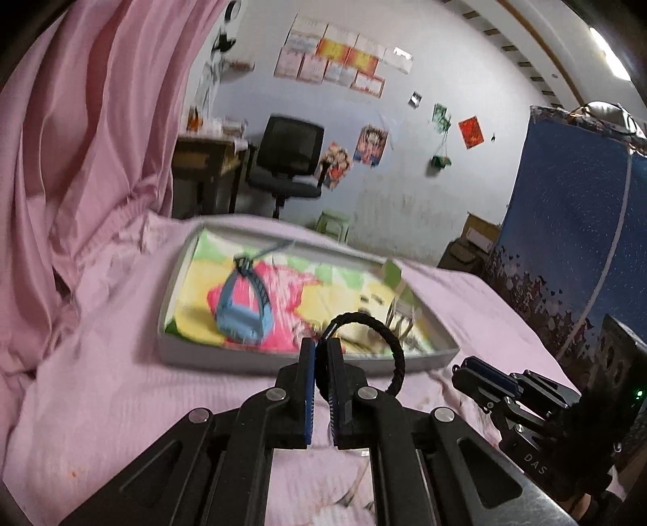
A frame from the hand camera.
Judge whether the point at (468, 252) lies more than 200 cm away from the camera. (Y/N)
N
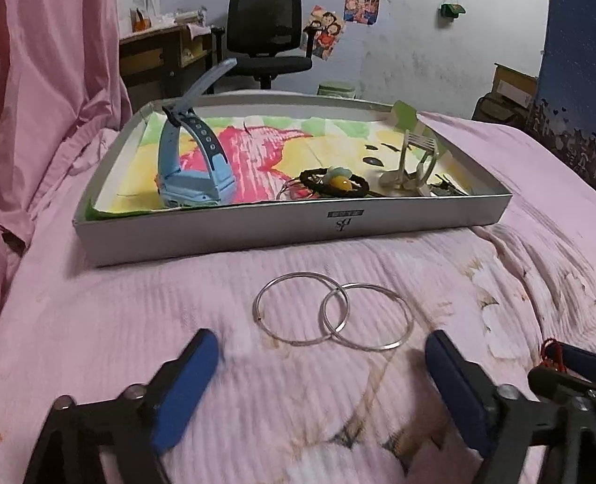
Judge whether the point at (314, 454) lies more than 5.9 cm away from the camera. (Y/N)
Y
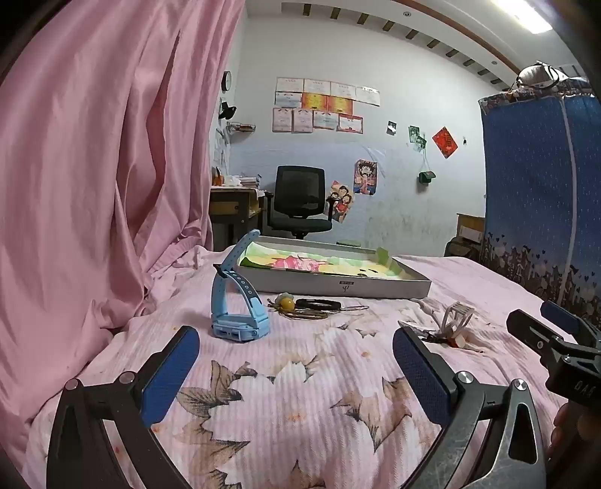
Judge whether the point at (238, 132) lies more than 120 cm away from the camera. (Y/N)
Y
